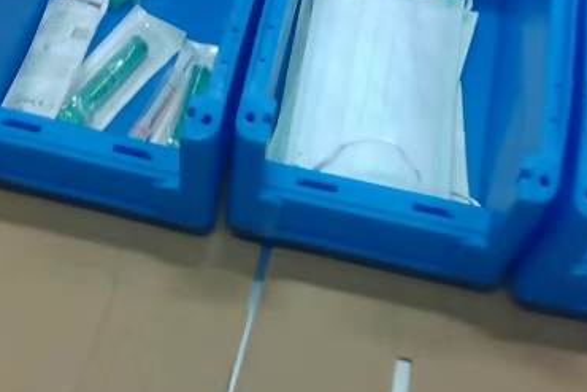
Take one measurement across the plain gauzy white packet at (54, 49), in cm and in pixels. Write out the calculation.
True size ≈ 3.2 cm
Opposite edges: (34, 40), (81, 62)
Size in pixels = √((81 - 34)² + (62 - 40)²) = 52 px
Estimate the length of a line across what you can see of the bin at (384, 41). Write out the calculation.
True size ≈ 15.0 cm
Opposite edges: (260, 25), (571, 66)
Size in pixels = √((571 - 260)² + (66 - 25)²) = 314 px
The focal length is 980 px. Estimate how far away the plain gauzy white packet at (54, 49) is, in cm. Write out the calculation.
Depth = focal length × true size / size in pixels = 980 × 3.2 / 52 = 60.3 cm
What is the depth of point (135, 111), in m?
0.58
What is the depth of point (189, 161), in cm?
47.0
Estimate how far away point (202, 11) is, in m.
0.62
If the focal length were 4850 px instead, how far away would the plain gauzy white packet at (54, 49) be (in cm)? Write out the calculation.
Depth = focal length × true size / size in pixels = 4850 × 3.2 / 52 = 298.5 cm
